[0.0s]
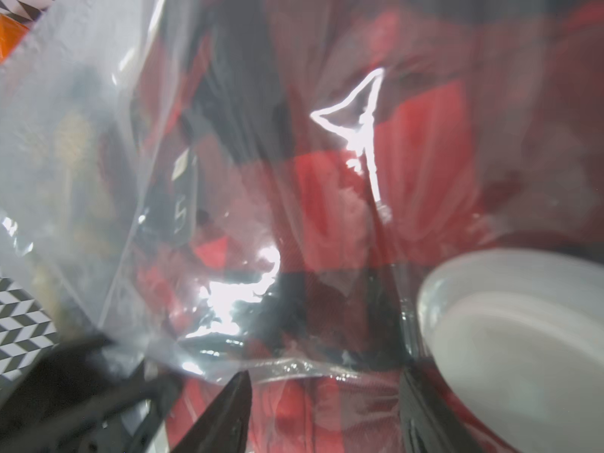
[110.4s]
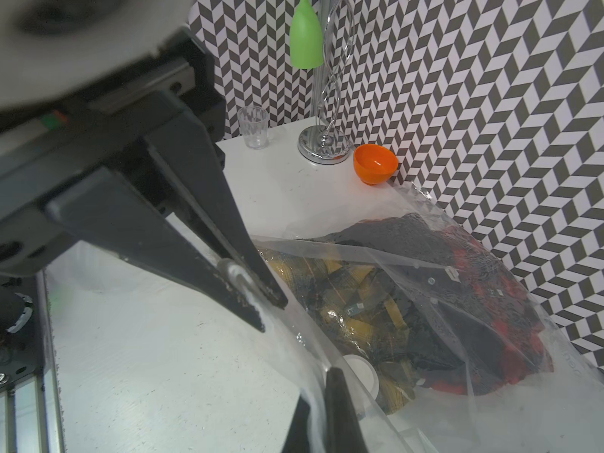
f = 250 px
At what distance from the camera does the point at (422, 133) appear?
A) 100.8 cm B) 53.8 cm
B
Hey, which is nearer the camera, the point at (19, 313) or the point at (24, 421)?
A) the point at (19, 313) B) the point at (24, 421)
B
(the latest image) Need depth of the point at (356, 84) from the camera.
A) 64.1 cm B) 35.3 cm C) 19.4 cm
A
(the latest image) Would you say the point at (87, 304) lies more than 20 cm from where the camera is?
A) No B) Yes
B
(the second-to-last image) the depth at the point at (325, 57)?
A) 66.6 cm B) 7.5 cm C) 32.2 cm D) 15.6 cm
B
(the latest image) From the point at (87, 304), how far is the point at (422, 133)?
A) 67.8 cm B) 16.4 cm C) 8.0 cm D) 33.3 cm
A
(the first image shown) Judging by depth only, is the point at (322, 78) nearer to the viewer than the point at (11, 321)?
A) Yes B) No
A
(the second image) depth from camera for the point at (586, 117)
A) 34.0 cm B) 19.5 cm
A
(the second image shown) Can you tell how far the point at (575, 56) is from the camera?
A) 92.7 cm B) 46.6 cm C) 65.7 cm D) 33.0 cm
D
